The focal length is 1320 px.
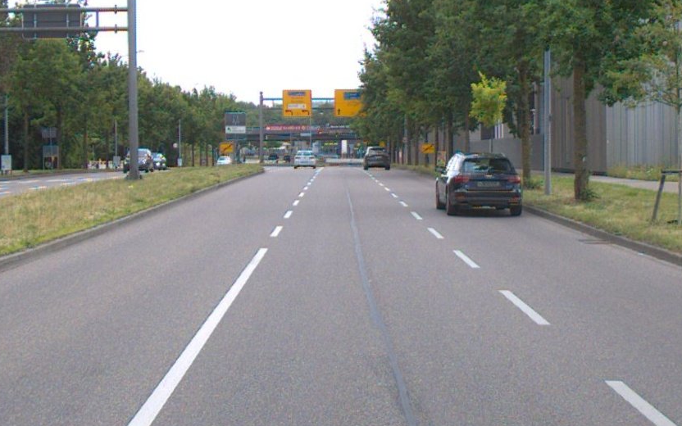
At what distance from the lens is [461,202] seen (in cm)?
3060

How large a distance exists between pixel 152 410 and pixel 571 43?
82.9 feet

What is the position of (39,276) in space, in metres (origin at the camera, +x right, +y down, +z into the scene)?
(-3.58, 0.71, 15.86)

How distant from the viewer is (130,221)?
26.6 metres

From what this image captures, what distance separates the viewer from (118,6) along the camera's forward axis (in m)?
50.0

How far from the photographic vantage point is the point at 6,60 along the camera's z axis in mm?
74276

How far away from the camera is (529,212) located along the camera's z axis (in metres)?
31.5

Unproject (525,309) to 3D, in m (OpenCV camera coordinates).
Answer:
(1.81, 0.89, 13.00)

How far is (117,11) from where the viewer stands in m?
49.9

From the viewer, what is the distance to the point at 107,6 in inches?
1963

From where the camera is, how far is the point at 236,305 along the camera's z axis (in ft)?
42.8

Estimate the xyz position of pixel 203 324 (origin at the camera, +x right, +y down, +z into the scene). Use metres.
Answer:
(-1.19, 0.92, 11.55)

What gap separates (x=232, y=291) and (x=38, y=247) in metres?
5.07

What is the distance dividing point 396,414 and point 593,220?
1880cm

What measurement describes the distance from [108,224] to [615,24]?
14453 mm

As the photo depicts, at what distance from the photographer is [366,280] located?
15.6 m
